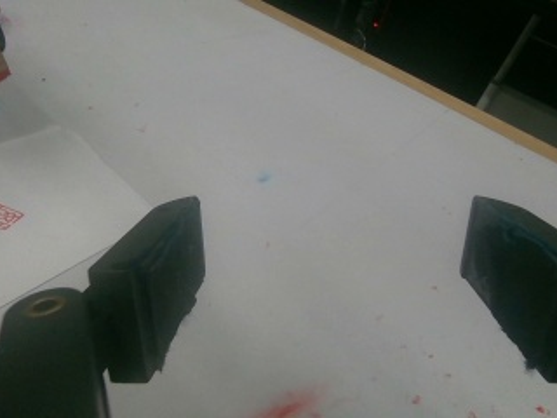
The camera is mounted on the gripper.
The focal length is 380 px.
- the paper near [4, 253] depth value: 18.3 cm
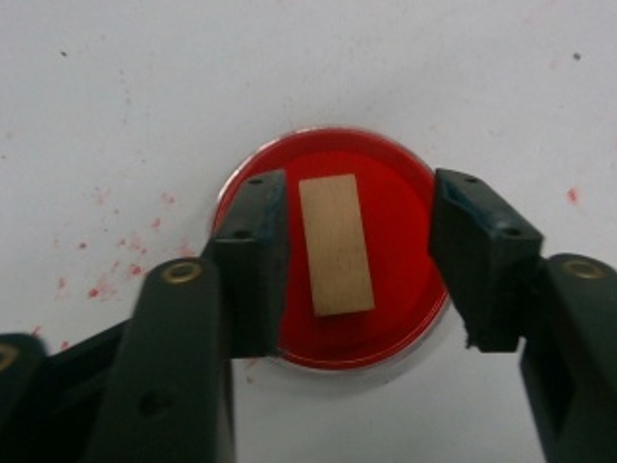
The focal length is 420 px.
- the small tan block near [334, 244] depth value: 10.7 cm
